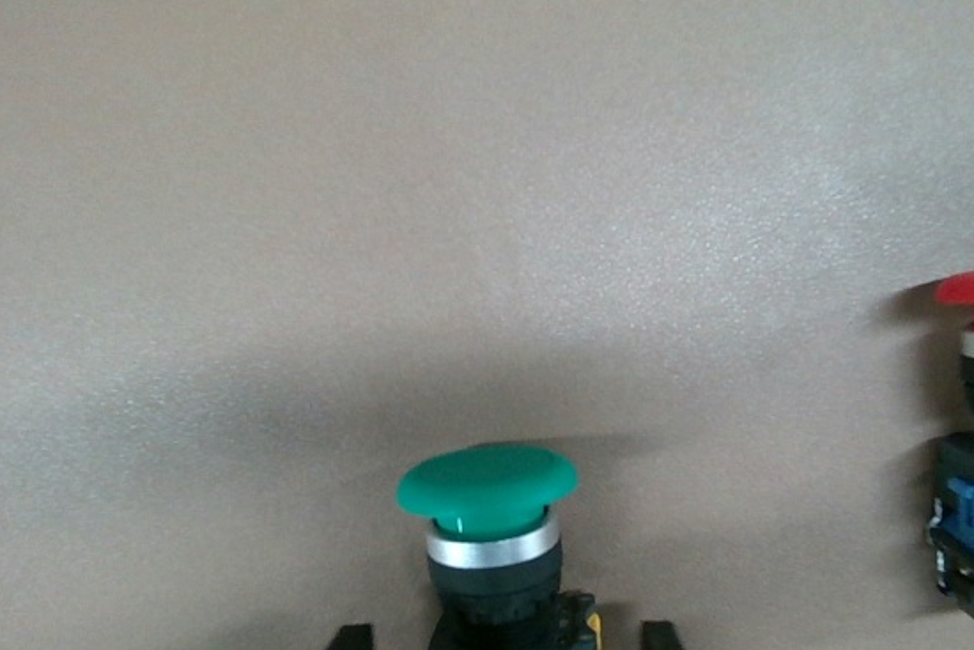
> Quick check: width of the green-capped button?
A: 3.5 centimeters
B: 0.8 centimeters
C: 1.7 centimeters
A: 3.5 centimeters
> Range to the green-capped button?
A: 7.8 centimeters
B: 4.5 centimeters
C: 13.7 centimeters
C: 13.7 centimeters
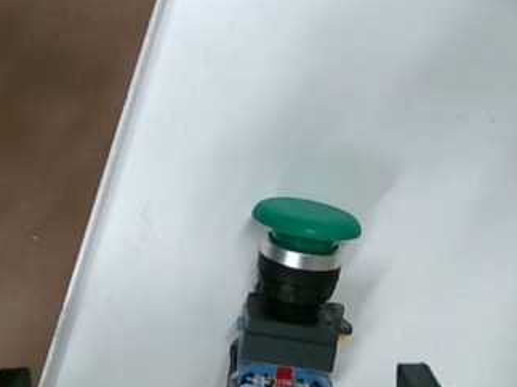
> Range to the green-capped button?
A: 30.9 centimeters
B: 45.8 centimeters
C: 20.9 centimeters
C: 20.9 centimeters
